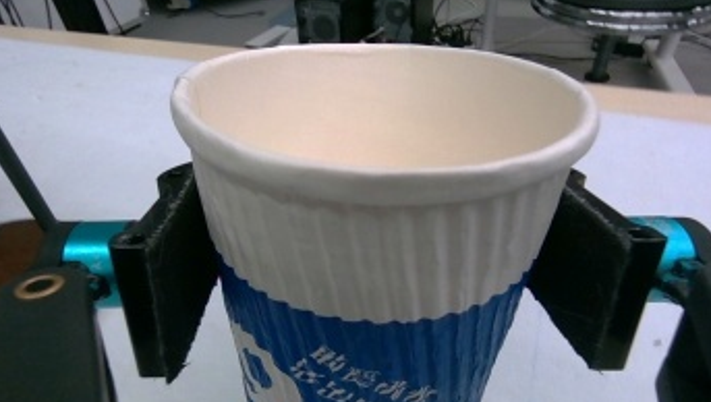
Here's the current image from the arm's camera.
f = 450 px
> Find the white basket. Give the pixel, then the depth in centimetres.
Not in the image
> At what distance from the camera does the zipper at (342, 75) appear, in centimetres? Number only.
Not found
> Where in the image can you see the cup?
(378, 237)
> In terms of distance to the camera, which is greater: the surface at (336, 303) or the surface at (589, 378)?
surface at (589, 378)
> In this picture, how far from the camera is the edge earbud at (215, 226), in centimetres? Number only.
Edge earbud not visible
